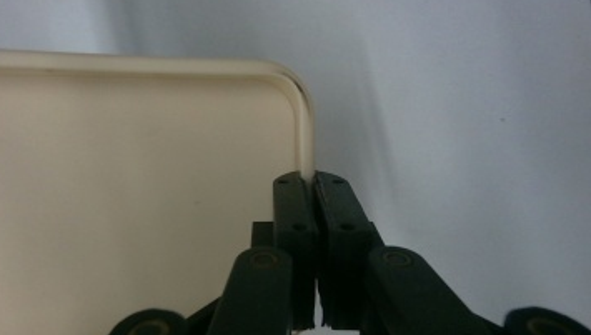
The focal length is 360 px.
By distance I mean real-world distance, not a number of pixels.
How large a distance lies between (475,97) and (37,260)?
0.17 meters

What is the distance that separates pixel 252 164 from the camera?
111mm

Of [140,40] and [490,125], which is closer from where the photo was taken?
[490,125]

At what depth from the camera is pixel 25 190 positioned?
0.12m

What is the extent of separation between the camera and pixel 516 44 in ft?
0.41

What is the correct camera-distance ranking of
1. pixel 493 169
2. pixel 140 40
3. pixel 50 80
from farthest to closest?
1. pixel 140 40
2. pixel 493 169
3. pixel 50 80

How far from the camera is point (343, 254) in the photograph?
0.07 m

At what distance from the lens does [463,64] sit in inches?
5.07

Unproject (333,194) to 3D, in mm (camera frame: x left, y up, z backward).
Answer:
(-10, -7, -92)

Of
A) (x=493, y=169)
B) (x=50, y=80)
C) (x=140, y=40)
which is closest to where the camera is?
(x=50, y=80)

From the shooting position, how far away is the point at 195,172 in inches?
4.48

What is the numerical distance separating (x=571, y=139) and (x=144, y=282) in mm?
156

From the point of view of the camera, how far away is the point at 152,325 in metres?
0.06

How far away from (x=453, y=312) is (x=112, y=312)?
130mm

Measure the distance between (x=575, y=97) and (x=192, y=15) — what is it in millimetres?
147

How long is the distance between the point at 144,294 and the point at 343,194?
0.09 metres

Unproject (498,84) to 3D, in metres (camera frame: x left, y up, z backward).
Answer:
(-0.069, 0.028, -0.126)

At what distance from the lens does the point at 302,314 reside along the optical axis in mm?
74

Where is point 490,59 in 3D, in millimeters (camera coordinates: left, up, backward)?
(-66, 37, -126)

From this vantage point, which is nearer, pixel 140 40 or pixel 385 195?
pixel 385 195

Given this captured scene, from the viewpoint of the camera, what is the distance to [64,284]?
0.429 ft

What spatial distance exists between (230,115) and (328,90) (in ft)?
0.17

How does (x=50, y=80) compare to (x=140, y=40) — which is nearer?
(x=50, y=80)
